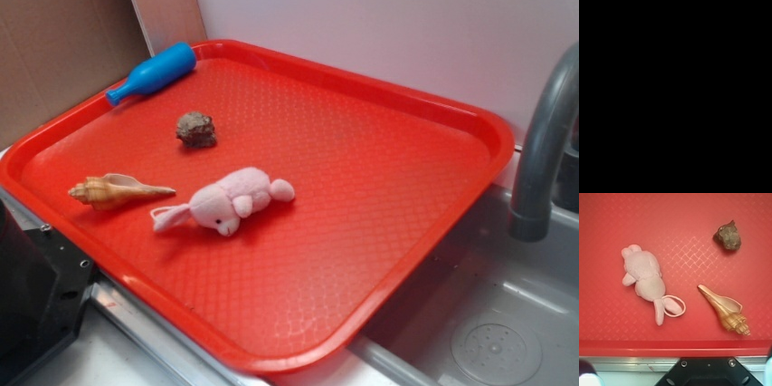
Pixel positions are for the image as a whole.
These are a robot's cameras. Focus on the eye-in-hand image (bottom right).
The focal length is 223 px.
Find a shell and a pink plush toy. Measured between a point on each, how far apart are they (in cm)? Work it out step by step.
Shell: at (725, 310), depth: about 27.2 cm
Pink plush toy: at (645, 279), depth: about 25.9 cm
Gap across the image: about 10.3 cm
Depth gap = 27.2 - 25.9 = 1.3 cm
Straight-line distance = sqrt(gap across the image^2 + depth gap^2) = sqrt(10.3^2 + 1.3^2) = 10.4 cm
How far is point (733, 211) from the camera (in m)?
0.30
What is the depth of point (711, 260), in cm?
29.4
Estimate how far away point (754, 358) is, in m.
0.28
